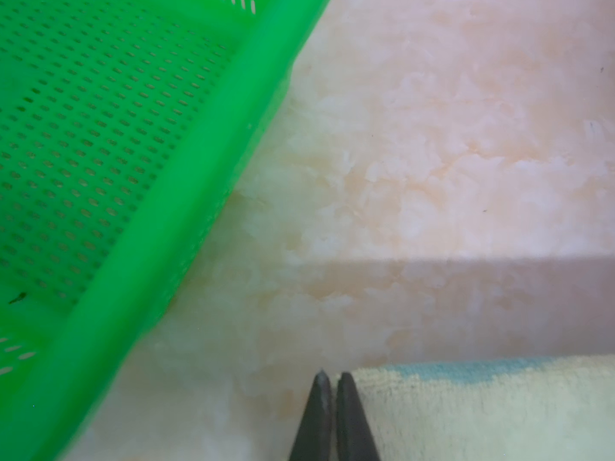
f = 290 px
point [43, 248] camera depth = 16.9 cm.
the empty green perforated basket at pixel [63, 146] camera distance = 18.3 cm.
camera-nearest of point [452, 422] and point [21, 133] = Point [452, 422].
